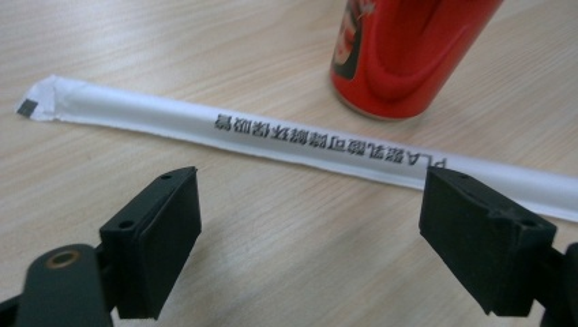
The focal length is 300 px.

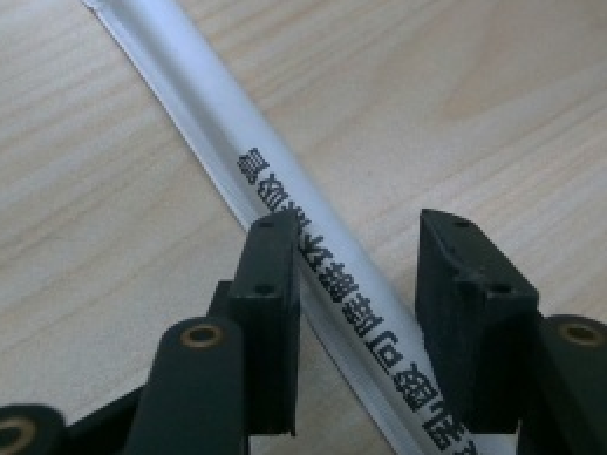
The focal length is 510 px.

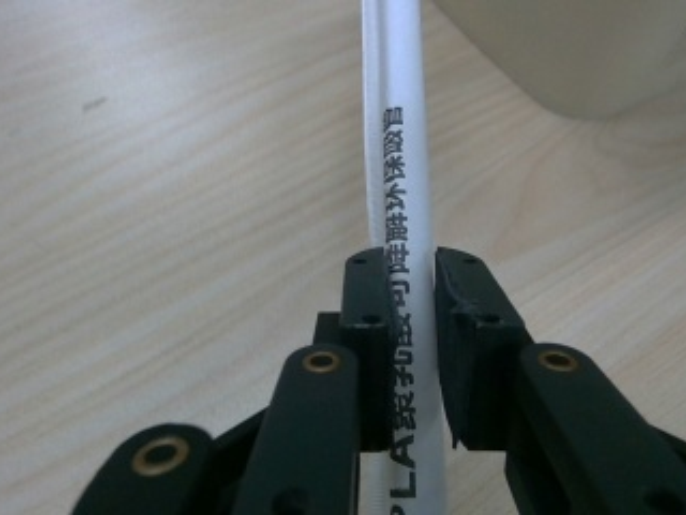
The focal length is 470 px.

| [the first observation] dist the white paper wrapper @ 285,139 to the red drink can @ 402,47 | 6.0 cm |
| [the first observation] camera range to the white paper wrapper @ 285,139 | 12.7 cm |
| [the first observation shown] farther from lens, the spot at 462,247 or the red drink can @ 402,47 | the red drink can @ 402,47 |
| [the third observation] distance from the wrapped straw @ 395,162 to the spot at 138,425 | 10.7 cm |
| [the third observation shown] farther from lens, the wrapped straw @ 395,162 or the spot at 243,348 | the spot at 243,348 |
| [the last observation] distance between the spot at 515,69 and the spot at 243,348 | 16.9 cm |
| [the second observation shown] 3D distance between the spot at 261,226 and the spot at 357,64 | 6.8 cm |
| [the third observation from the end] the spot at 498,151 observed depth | 14.9 cm |
